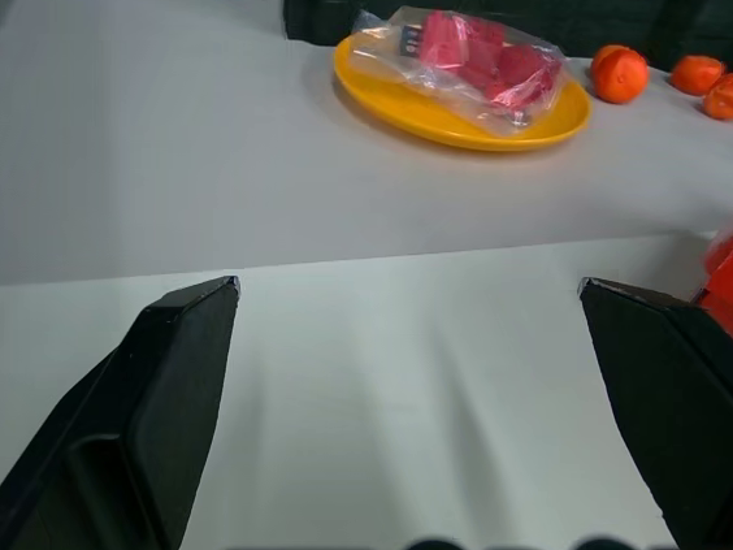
The camera is separated from the spot at <16, 21> by 0.42 m.
The camera is separated from the spot at <198, 380> by 0.08 m.
The camera is separated from the spot at <11, 3> by 0.45 m.
The camera is separated from the spot at <421, 83> by 0.36 m.
The camera is separated from the spot at <494, 529> by 0.16 m.
